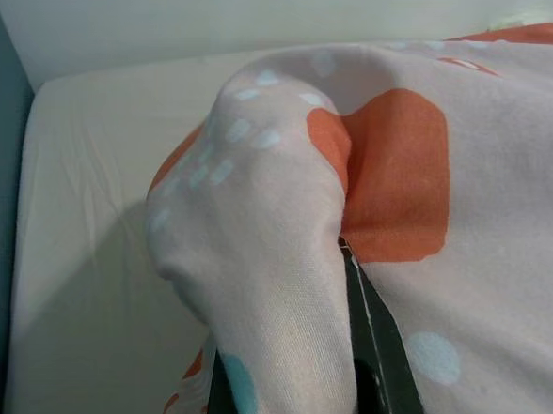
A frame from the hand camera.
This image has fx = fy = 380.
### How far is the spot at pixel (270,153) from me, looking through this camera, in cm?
About 9.6 centimetres

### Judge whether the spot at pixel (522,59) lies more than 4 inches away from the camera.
Yes

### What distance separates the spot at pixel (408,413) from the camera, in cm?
About 6.3 centimetres

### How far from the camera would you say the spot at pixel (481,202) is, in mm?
About 102 millimetres

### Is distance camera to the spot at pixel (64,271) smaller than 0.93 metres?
Yes

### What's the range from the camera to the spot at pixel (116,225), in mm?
About 492 millimetres

